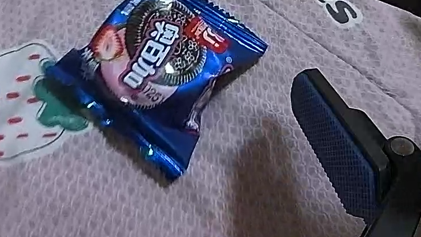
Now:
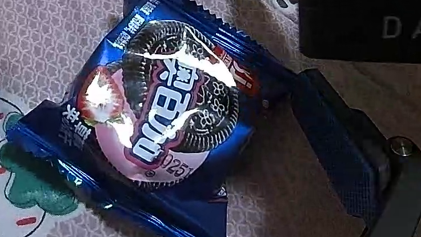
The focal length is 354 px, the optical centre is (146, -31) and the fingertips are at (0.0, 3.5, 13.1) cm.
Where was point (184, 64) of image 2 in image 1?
[170, 27]
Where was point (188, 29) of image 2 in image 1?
[177, 3]
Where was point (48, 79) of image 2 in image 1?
[76, 39]
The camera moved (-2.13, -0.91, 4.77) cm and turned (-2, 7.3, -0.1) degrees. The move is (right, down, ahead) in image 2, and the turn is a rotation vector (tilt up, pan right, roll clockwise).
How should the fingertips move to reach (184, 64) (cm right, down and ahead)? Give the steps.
Match in image 1: (170, 27)
Lens distortion: small
Corrected for the turn = (170, 27) rotated by (2, -7.3, 0.1) degrees = (125, 14)
Shift in x = 125 − 184 = -59 px
Pixels from centre = 125 − 146 = -21 px
Depth = (focal length × move right − pixels from centre × move ahead) / shift = (354 × (-2.13) − (-21) × 4.77) / (-59) = (-754.02 − (-100.17)) / (-59) = -653.85 / (-59) = 11.1 cm
Right of the camera = (x − centre x) × depth / focal length = (184 − 146) × 11.1 / 354 = 1.2 cm
Down from the camera = (y − centre y) × depth / focal length = (64 − (-31)) × 11.1 / 354 = 3.0 cm
From the fingertips = (right, down, depth) − fingertips = (1.2, 3.0, 11.1) − (0.0, 3.5, 13.1) = (1.2, -0.5, -2.0) cm
Between the fingers? yes
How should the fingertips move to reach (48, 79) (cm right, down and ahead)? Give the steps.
Match in image 1: (76, 39)
Lens distortion: significant, but it mostly cancels in the depth
Corrected for the turn = (76, 39) rotated by (2, -7.3, 0.1) degrees = (28, 28)
Shift in y = 28 − 79 = -51 px
Pixels from centre = 28 − (-31) = 59 px
Depth = (focal length × move down − pixels from centre × move ahead) / shift = (354 × (-0.91) − 59 × 4.77) / (-51) = (-322.14 − 281.43) / (-51) = -603.57 / (-51) = 11.8 cm
Right of the camera ≈ -3.5 cm
Down from the camera ≈ 3.9 cm
From the fingertips = (right, down, depth) − fingertips = (-3.5, 3.9, 11.8) − (0.0, 3.5, 13.1) = (-3.5, 0.4, -1.3) cm
Between the fingers? maybe
